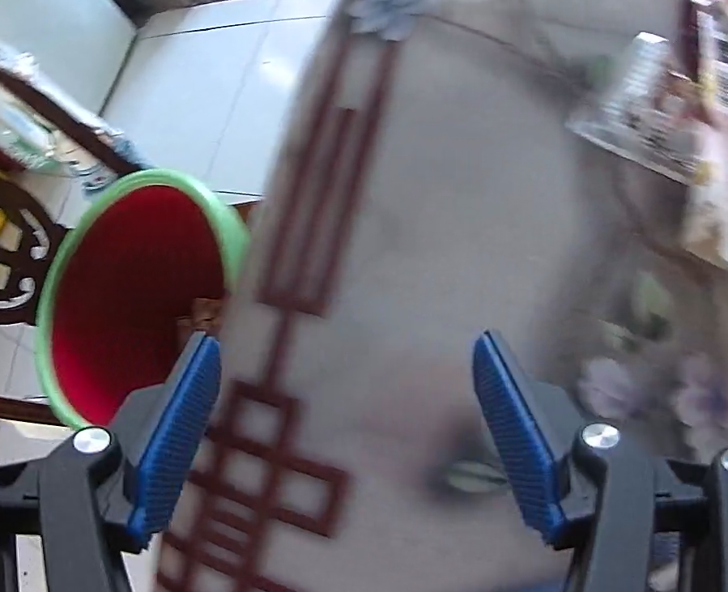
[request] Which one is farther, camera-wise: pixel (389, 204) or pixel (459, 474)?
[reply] pixel (389, 204)
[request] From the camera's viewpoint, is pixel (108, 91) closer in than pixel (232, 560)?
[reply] no
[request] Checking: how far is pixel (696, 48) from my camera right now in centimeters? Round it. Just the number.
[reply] 23
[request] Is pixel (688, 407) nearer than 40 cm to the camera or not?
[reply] yes
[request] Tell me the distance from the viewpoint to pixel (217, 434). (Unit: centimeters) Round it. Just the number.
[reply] 26
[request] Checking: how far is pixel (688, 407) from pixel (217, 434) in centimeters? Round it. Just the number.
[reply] 24
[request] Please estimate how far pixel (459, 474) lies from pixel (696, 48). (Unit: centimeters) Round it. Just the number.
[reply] 28
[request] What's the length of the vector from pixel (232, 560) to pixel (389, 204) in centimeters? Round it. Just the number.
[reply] 21
